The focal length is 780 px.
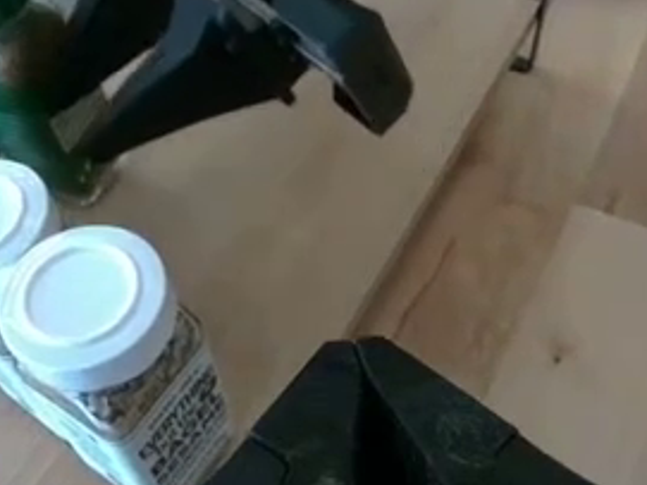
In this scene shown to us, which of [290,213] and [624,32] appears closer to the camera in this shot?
[290,213]

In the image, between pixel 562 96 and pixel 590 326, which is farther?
pixel 562 96

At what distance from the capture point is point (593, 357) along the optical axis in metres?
0.346

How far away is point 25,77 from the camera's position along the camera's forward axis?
28.9 centimetres

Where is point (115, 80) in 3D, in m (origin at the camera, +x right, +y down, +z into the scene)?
(-0.099, -0.077, 0.360)

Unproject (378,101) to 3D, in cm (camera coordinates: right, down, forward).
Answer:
(1.7, -4.5, 24.8)

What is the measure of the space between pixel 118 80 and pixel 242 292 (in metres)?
0.123

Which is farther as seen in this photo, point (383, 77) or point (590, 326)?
point (590, 326)

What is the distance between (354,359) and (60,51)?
0.241 metres

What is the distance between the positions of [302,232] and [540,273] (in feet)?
0.390

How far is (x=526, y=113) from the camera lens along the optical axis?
43.7 centimetres

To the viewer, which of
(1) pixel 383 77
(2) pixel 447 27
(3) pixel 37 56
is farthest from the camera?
(2) pixel 447 27

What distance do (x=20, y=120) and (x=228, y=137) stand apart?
0.105m

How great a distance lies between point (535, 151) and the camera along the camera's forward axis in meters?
0.419

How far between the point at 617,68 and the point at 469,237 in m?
0.154

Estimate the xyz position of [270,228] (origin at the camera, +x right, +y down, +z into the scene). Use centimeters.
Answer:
(-2.4, -0.6, 34.1)

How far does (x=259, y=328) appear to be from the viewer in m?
0.311

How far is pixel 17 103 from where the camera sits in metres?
0.294

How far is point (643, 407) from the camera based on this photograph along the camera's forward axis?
13.05 inches

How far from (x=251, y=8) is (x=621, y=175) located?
0.771 feet

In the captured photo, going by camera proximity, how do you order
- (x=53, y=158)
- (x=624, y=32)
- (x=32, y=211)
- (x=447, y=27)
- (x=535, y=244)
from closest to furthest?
(x=32, y=211) < (x=53, y=158) < (x=535, y=244) < (x=447, y=27) < (x=624, y=32)

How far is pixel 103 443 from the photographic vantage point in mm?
212

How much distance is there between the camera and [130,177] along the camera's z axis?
362 millimetres
